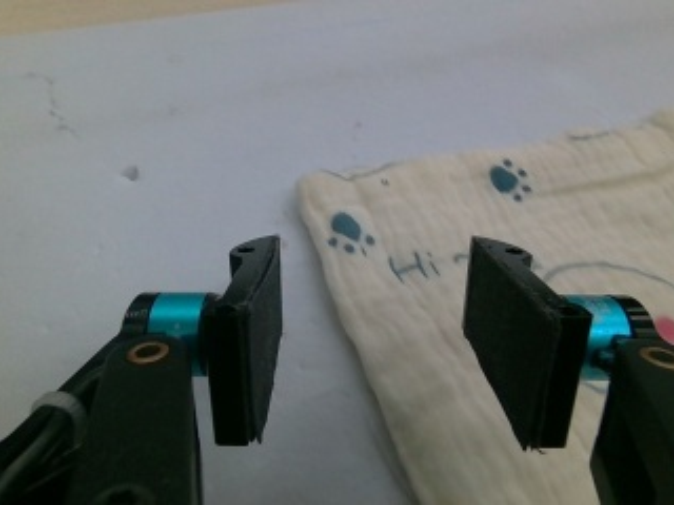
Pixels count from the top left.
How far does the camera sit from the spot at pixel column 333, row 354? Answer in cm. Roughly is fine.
13 cm
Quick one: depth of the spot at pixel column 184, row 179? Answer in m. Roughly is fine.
0.16 m
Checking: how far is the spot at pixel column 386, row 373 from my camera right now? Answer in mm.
125 mm
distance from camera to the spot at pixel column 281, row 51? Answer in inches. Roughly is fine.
8 in
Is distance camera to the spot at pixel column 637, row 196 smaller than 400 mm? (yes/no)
yes
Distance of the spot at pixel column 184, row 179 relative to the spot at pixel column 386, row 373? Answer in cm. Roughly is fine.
9 cm
